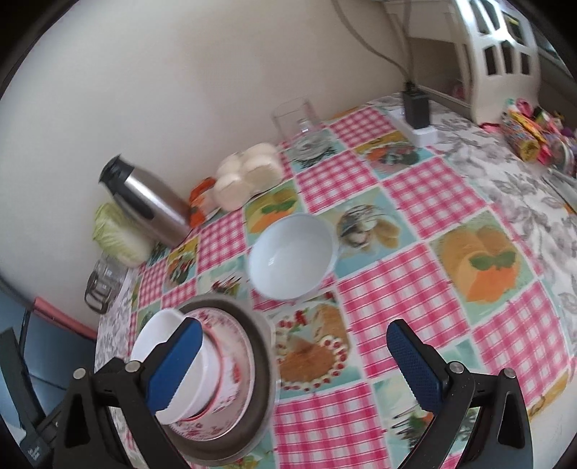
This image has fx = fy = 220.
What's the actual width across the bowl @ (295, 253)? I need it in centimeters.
11.3 centimeters.
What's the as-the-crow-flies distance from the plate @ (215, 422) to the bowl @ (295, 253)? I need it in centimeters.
24.0 centimeters.
